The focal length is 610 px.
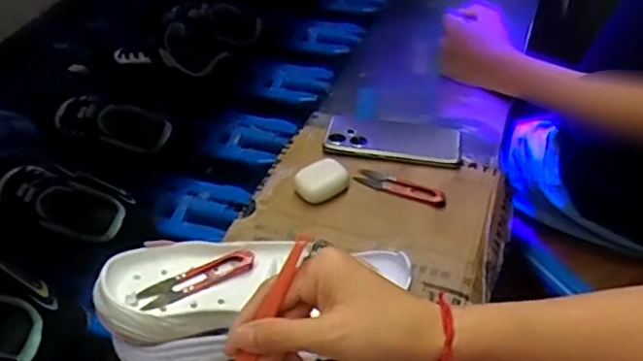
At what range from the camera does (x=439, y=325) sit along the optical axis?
352 mm

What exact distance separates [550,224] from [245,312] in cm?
64.7

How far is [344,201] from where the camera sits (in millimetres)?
663

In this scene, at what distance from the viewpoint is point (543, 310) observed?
36.5 centimetres

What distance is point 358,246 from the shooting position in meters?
0.623

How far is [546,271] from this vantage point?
871mm

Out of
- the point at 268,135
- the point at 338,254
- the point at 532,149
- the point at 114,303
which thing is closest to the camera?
the point at 338,254

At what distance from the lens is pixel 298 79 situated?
932 millimetres

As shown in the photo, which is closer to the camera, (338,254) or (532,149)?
(338,254)

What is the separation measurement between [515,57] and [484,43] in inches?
1.98

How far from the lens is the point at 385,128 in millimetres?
759

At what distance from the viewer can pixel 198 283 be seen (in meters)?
0.505

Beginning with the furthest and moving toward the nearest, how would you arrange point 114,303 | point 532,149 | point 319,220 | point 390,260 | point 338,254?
point 532,149 > point 319,220 > point 390,260 > point 114,303 > point 338,254

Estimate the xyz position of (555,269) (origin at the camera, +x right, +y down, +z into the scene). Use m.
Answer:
(0.331, 0.126, 0.867)

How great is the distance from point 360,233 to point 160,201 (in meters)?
0.265

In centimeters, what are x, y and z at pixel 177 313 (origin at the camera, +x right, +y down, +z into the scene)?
(-11.2, 10.4, 47.5)

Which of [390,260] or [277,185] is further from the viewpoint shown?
[277,185]

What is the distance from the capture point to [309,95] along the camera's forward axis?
88.7 cm

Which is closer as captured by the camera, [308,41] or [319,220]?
[319,220]

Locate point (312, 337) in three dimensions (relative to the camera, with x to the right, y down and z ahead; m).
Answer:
(-0.005, 0.088, 0.343)

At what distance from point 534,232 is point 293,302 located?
0.641 m

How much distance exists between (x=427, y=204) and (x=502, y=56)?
25.8cm

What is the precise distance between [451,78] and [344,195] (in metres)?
0.273
